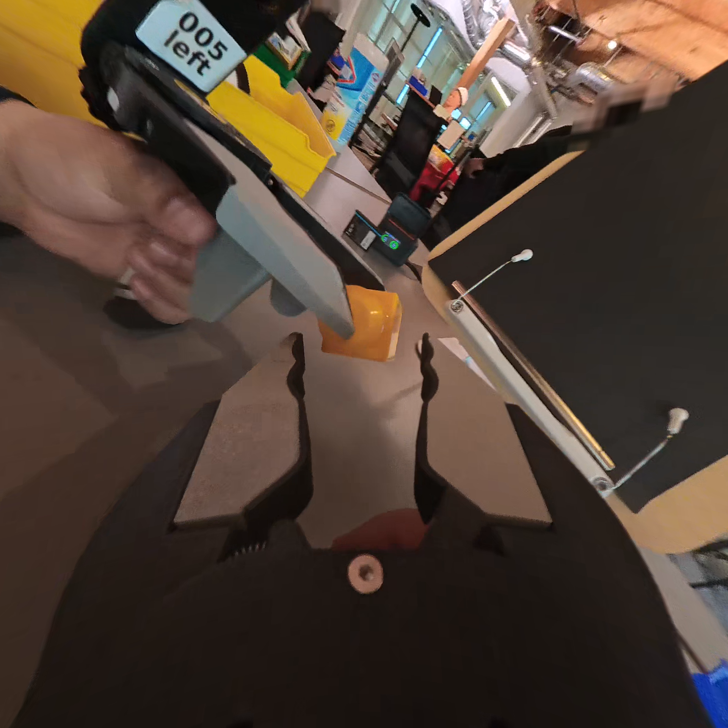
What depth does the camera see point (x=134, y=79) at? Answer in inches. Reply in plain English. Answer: That's 4.1 inches.
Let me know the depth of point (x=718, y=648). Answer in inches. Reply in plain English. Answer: It's roughly 15.6 inches from the lens.
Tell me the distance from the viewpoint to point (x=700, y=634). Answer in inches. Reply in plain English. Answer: 15.4 inches.
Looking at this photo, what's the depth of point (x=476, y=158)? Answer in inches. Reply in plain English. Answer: Roughly 64.2 inches from the viewpoint.
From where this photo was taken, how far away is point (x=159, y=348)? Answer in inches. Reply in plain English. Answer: 7.6 inches.
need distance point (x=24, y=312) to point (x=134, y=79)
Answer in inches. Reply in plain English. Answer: My estimate is 5.3 inches.
